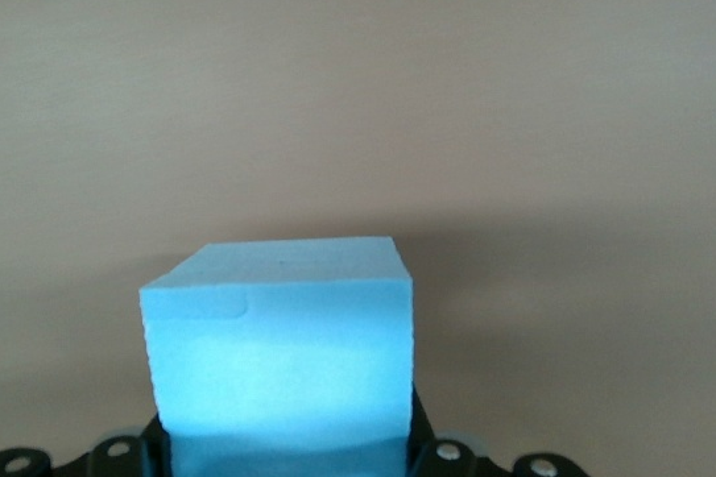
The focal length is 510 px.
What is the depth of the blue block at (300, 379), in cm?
11.5
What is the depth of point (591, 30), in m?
0.219
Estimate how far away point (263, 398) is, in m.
0.114
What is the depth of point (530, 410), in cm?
23.2
